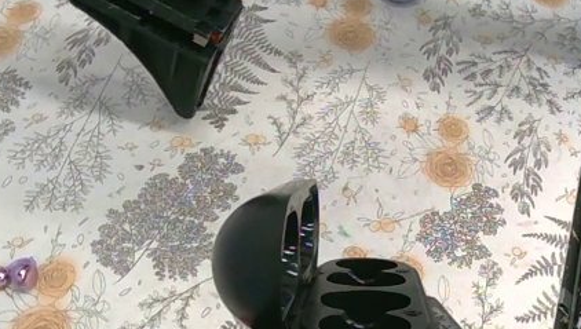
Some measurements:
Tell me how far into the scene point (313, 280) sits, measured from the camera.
Approximately 131 millimetres.
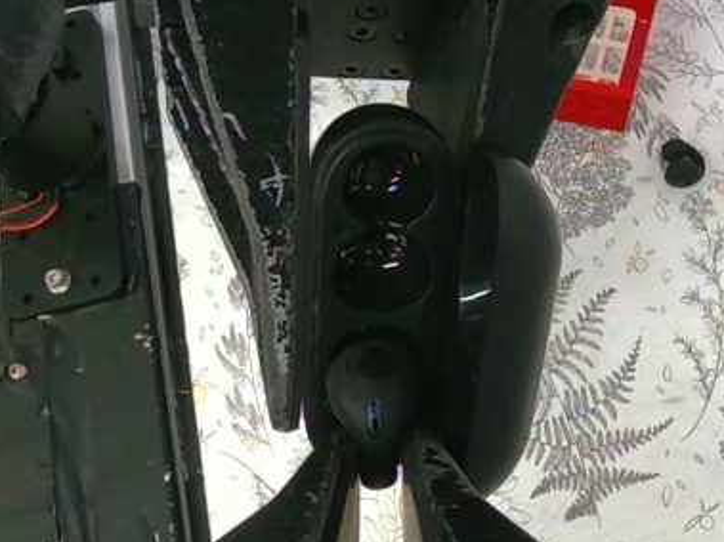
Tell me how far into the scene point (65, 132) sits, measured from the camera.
Approximately 465 millimetres.
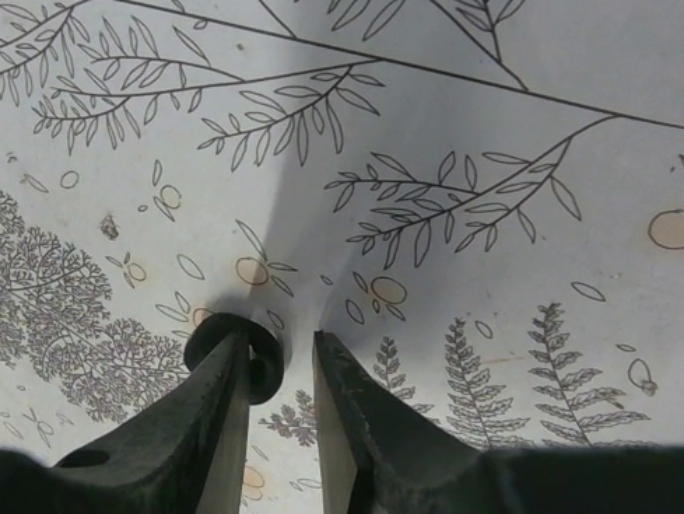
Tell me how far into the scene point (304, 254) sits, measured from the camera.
Approximately 140 millimetres.
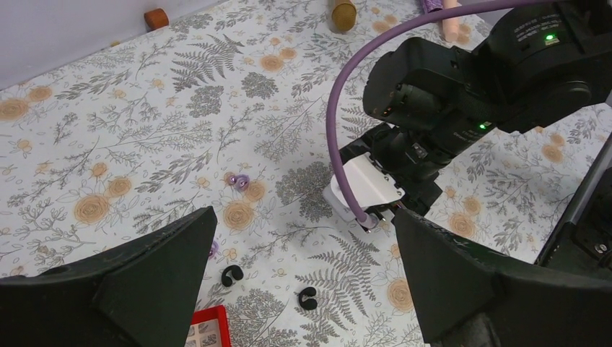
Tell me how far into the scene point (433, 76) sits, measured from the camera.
Approximately 231 millimetres.
